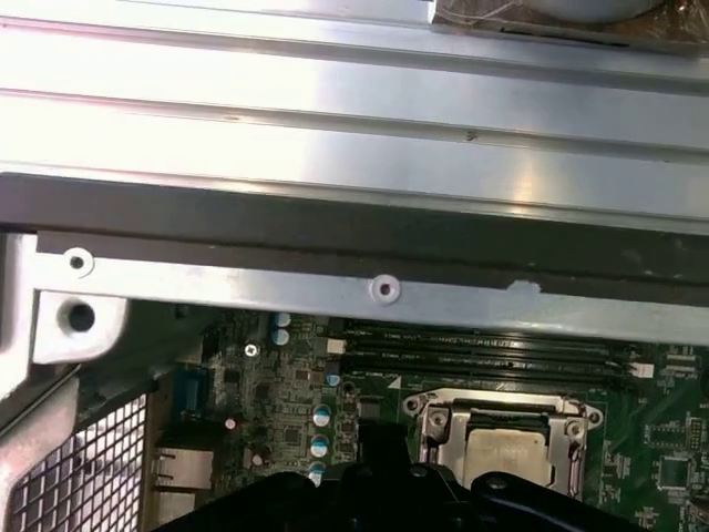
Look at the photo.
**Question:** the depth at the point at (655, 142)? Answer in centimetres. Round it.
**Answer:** That's 25 centimetres.

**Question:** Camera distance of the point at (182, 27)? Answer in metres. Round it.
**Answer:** 0.24 metres from the camera.

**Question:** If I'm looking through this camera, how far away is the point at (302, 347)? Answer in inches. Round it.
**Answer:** I'd estimate 9 inches.

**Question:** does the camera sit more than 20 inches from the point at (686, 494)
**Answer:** nope

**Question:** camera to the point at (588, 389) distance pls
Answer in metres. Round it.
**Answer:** It's roughly 0.22 metres from the lens.

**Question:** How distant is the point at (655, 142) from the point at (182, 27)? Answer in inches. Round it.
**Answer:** Approximately 11 inches.

